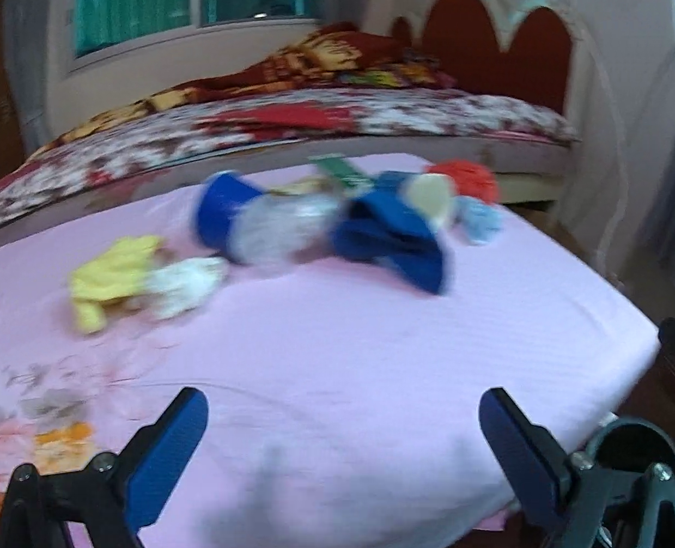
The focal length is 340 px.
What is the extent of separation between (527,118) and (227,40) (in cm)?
168.1

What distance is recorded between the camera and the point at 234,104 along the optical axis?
0.87 metres

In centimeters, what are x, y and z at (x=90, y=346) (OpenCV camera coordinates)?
(-21.3, 5.8, 22.4)

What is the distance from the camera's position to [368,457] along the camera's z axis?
0.16m

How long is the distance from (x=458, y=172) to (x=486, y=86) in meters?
1.10

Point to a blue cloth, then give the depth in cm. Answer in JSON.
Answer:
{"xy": [393, 247], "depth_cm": 28.3}

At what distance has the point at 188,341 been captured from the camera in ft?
0.77

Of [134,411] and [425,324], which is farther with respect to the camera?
[425,324]

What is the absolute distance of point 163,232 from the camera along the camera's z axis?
0.39 meters

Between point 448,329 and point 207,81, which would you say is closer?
point 448,329

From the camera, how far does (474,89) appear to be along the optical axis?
3.971 ft

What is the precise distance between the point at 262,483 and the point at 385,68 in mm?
1532

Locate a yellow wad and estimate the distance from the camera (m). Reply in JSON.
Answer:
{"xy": [111, 279], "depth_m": 0.240}

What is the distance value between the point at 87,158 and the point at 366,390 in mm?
641

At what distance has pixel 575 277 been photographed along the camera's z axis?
28.8 centimetres

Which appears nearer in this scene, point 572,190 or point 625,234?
point 625,234

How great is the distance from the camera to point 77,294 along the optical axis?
212 millimetres

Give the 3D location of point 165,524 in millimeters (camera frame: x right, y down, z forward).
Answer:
(-93, 132, 123)

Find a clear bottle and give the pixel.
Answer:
(263, 230)

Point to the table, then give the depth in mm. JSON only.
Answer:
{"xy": [351, 350], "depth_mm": 227}

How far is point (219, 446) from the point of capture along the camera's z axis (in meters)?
0.17
